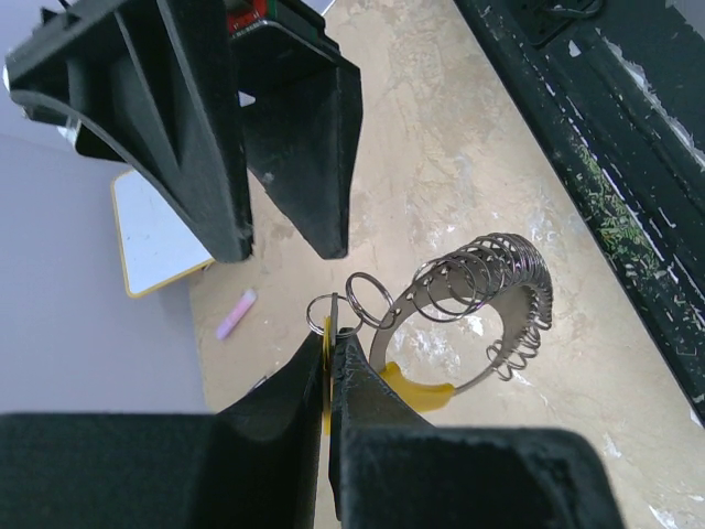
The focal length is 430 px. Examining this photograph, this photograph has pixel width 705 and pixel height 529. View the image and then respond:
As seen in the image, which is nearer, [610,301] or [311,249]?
[610,301]

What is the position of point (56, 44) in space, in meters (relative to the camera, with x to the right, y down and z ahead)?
(-0.100, -0.074, 0.140)

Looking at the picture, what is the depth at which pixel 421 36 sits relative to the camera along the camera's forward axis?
0.553m

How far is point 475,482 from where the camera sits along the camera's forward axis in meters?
0.032

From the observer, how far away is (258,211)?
0.749 meters

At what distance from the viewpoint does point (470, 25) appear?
508 mm

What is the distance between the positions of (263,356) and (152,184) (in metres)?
0.582

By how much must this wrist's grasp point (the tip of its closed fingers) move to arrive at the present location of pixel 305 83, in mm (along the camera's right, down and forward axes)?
(-14, -103, 33)

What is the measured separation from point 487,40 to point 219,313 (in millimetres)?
614

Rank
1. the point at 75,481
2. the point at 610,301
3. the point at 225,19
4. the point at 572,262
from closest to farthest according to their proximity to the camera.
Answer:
the point at 75,481 → the point at 225,19 → the point at 610,301 → the point at 572,262

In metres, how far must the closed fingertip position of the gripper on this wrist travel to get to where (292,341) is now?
0.516

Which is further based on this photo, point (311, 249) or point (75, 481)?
point (311, 249)

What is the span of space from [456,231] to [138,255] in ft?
1.887

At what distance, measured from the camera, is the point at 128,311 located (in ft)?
2.586

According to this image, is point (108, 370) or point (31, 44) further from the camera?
point (108, 370)

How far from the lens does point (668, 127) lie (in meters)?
0.358

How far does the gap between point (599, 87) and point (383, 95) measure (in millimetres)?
275

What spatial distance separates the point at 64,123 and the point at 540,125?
1.364 feet

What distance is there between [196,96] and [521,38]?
45.7cm

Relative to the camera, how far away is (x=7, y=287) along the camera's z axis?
67.1cm

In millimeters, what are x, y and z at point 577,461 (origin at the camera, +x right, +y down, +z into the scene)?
(17, 15, 33)

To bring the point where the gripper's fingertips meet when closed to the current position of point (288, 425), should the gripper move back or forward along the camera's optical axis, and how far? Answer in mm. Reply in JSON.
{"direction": "back", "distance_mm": 80}

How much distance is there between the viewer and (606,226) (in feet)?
1.303

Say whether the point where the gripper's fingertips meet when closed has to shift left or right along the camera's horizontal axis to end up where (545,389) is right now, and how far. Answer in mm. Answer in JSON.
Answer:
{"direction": "right", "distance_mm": 186}

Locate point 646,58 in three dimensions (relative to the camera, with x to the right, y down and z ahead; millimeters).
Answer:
(253, -184, 372)

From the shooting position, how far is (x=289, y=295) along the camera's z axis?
26.27 inches

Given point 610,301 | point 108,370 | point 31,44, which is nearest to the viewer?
point 31,44
